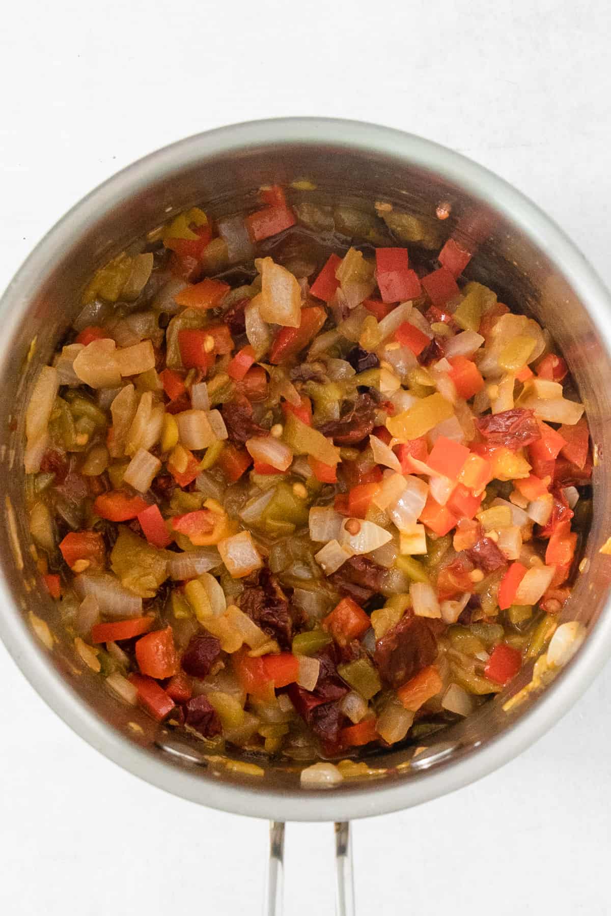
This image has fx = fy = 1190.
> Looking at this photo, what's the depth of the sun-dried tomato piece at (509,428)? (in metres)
~0.330 m
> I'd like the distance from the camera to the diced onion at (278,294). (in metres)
~0.333 m
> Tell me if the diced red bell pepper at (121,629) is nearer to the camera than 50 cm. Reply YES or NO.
YES
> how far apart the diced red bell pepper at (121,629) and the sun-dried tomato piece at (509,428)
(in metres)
~0.121 m
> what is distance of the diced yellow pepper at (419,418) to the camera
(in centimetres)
~33.4 cm
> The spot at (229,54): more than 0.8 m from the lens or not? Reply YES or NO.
NO
